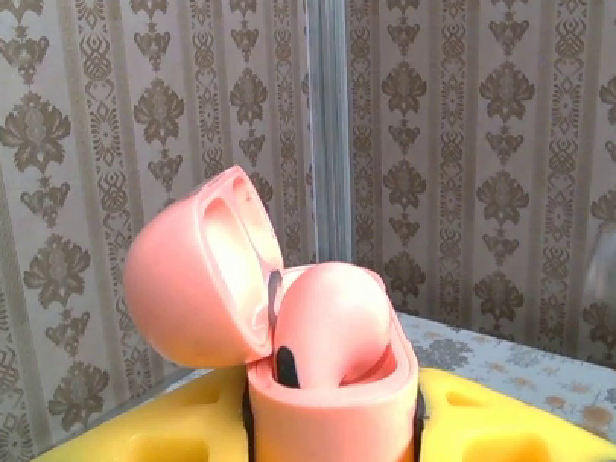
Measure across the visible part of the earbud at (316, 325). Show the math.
Physical size ≈ 1.4 cm
Opposite edges: (276, 325), (390, 325)
Size in pixels = 390 - 276 = 114 px
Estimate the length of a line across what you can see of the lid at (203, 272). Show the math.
Physical size ≈ 2.0 cm
Opposite edges: (170, 206), (248, 362)
Size in pixels = sqrt((248 - 170)^2 + (362 - 206)^2) = 174 px
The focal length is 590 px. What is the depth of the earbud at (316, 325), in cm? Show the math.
Distance = focal length * physical size / size in pixels = 590 * 1.4 / 114 = 7.2 cm
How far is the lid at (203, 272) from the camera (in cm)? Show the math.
Distance = focal length * physical size / size in pixels = 590 * 2.0 / 174 = 6.8 cm
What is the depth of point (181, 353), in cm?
6.7
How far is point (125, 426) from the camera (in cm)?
7.2
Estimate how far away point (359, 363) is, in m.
0.074
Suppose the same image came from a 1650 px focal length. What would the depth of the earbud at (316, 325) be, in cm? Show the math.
Distance = focal length * physical size / size in pixels = 1650 * 1.4 / 114 = 20.3 cm
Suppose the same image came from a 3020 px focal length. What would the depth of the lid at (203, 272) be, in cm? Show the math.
Distance = focal length * physical size / size in pixels = 3020 * 2.0 / 174 = 34.7 cm
